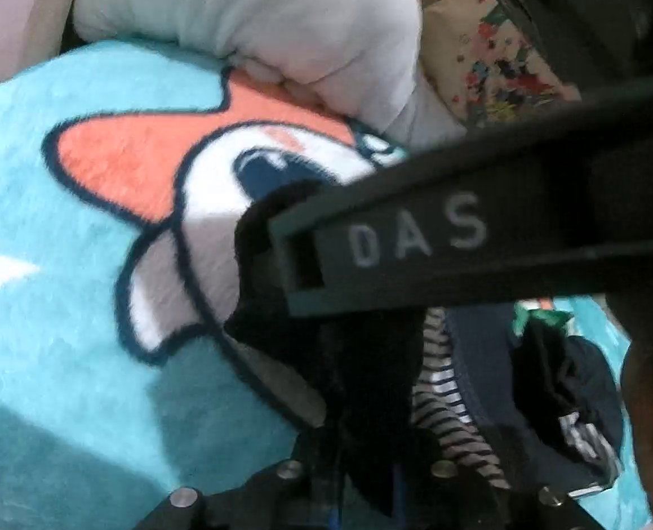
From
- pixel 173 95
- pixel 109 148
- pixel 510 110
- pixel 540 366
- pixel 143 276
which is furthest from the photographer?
pixel 510 110

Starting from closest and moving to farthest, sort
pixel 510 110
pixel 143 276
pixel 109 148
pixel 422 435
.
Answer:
pixel 422 435
pixel 143 276
pixel 109 148
pixel 510 110

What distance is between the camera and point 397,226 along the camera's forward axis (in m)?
0.044

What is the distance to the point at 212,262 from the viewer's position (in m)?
0.148

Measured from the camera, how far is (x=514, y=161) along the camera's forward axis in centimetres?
3.3

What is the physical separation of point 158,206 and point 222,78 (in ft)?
0.628

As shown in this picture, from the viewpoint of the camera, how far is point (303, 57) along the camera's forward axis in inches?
10.44

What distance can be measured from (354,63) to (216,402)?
0.283 m

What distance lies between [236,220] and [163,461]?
11.7cm

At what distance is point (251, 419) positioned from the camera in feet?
0.370

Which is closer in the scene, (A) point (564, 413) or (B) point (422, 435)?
(B) point (422, 435)

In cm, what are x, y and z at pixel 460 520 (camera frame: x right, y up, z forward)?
(2.6, -5.1, 5.2)

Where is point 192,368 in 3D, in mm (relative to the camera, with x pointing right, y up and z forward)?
(-49, -36, 114)

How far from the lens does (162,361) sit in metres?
0.110

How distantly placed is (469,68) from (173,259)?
1.027ft

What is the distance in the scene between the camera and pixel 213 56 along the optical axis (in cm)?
29.3

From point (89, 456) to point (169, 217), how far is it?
107 millimetres

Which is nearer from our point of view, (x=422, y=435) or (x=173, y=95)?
(x=422, y=435)

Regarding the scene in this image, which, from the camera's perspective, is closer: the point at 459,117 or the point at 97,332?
the point at 97,332

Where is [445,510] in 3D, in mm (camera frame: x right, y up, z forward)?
(26, -54, 60)

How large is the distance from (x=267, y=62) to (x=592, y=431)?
40.3 centimetres

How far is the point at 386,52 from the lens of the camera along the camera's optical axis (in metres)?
0.262

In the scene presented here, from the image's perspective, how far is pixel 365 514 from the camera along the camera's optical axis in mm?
106
